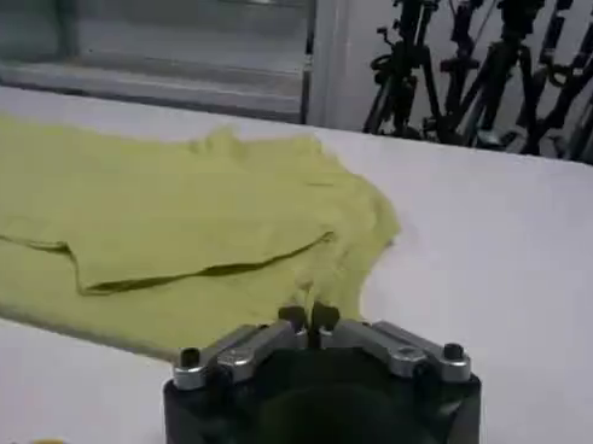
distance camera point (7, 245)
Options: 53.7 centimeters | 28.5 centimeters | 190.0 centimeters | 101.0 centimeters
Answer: 28.5 centimeters
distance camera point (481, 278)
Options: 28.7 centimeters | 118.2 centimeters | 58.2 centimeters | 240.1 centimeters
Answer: 28.7 centimeters
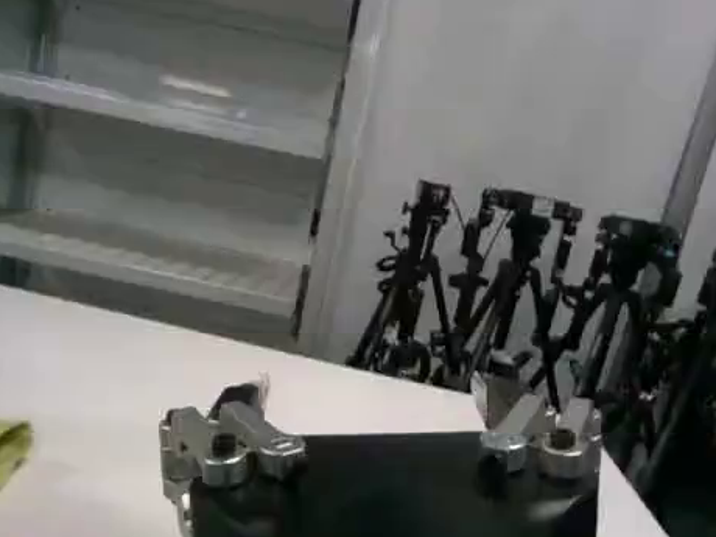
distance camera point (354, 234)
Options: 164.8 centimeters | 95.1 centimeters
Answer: 164.8 centimeters
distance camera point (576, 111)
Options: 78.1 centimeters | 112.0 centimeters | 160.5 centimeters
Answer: 160.5 centimeters
